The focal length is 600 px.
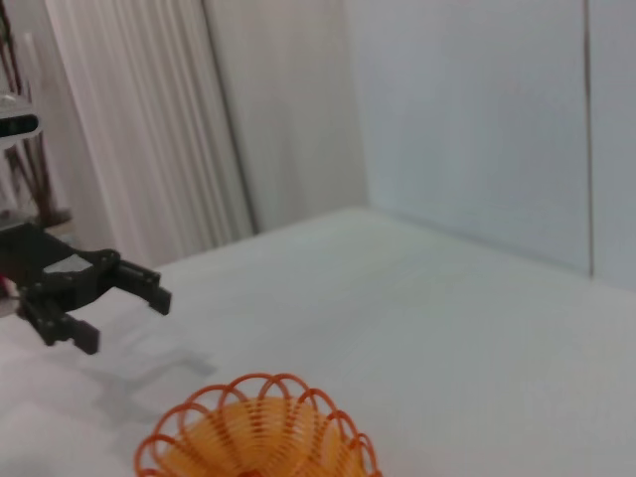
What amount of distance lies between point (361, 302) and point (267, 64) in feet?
3.187

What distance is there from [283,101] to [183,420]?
109.9 centimetres

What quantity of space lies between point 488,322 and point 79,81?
1.507 m

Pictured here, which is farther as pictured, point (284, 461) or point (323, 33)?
point (323, 33)

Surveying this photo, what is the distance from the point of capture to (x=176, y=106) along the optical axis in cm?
177.3

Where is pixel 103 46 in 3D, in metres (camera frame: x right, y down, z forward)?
(-0.606, -0.532, 1.669)

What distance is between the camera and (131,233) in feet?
6.098

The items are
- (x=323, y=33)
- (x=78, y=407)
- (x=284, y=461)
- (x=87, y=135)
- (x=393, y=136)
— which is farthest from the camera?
(x=87, y=135)

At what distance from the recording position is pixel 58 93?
1.780 m

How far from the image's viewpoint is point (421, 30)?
71.0cm

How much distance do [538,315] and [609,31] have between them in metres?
0.244

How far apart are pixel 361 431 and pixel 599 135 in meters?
0.334

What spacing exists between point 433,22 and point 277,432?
49.9cm

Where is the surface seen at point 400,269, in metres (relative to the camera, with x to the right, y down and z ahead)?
(0.086, 0.034, 0.676)

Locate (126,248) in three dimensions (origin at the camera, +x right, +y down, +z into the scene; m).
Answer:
(-0.610, 0.029, 1.867)

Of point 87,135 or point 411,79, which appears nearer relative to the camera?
point 411,79

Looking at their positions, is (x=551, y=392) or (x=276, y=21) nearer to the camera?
(x=551, y=392)

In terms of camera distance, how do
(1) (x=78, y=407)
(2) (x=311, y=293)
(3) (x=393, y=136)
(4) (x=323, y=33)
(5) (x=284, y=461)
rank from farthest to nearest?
(4) (x=323, y=33), (3) (x=393, y=136), (2) (x=311, y=293), (1) (x=78, y=407), (5) (x=284, y=461)

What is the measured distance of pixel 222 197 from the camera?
1.902 m

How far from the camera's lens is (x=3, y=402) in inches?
21.36

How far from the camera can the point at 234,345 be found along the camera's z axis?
568mm

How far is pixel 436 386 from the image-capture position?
44.8cm

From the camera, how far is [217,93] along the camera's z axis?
5.887 feet
